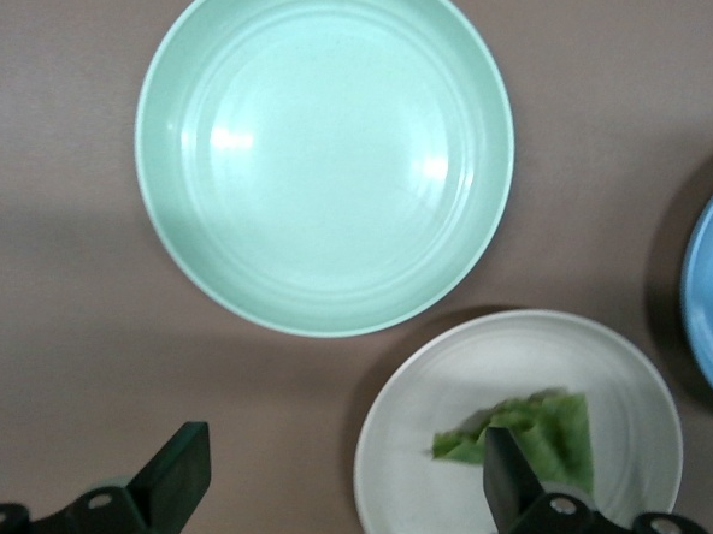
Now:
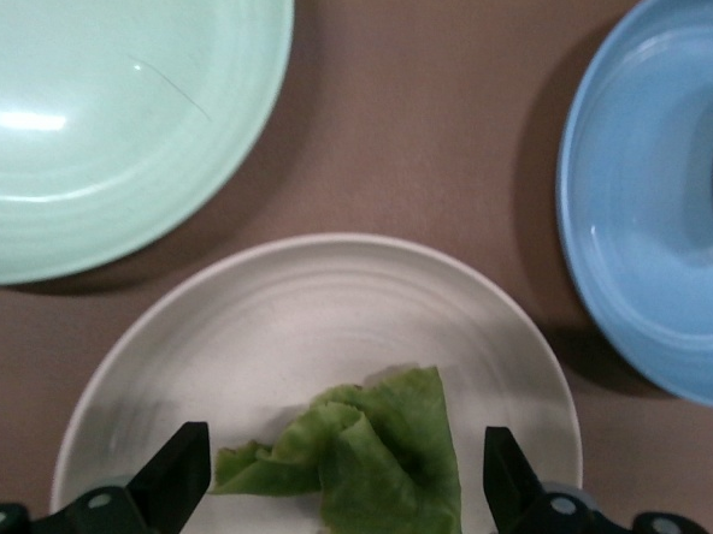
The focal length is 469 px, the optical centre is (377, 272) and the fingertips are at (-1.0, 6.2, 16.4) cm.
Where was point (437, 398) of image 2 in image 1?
[583, 416]
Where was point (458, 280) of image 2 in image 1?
[600, 339]
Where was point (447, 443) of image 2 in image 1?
[587, 443]
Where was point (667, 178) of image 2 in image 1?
out of view
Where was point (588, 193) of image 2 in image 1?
[706, 279]
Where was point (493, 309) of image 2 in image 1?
[624, 358]
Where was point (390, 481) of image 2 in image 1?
[550, 465]
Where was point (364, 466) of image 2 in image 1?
[534, 455]
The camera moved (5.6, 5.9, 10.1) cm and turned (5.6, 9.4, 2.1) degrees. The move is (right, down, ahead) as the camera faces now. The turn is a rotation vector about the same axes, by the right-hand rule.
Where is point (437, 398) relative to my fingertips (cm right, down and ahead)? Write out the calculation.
Same point in image 1: (583, 416)
Lens distortion: small
Without the rotation = (583, 416) rotated by (-5.6, -9.4, -2.1) degrees = (508, 452)
Shift in x = 508 - 437 = 71 px
Pixels from centre = 508 - 377 = 131 px
Depth = (focal length * move right - pixels from centre * move ahead) / shift = (469 * 5.6 - 131 * 10.1) / 71 = (2626.4 - 1323.1) / 71 = 1303.3 / 71 = 18.4 cm
Right of the camera = (x - centre x) * depth / focal length = (437 - 377) * 18.4 / 469 = 2.4 cm
Down from the camera = (y - centre y) * depth / focal length = (398 - 272) * 18.4 / 469 = 4.9 cm
From the fingertips = (right, down, depth) - fingertips = (2.4, 4.9, 18.4) - (-1.0, 6.2, 16.4) = (3.4, -1.3, 2.0) cm
Would the fingertips close on that exact spot? no
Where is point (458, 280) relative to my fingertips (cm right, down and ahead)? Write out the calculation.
Same point in image 1: (600, 339)
Lens distortion: small
Without the rotation = (600, 339) rotated by (-5.6, -9.4, -2.1) degrees = (518, 374)
Shift in y = 374 - 280 = 94 px
Pixels from centre = 374 - 272 = 102 px
Depth = (focal length * move down - pixels from centre * move ahead) / shift = (469 * 5.9 - 102 * 10.1) / 94 = (2767.1 - 1030.2) / 94 = 1736.9 / 94 = 18.5 cm
Right of the camera = (x - centre x) * depth / focal length = (458 - 377) * 18.5 / 469 = 3.2 cm
Down from the camera = (y - centre y) * depth / focal length = (280 - 272) * 18.5 / 469 = 0.3 cm
From the fingertips = (right, down, depth) - fingertips = (3.2, 0.3, 18.5) - (-1.0, 6.2, 16.4) = (4.2, -5.9, 2.1) cm
Would the fingertips close on that exact spot? no
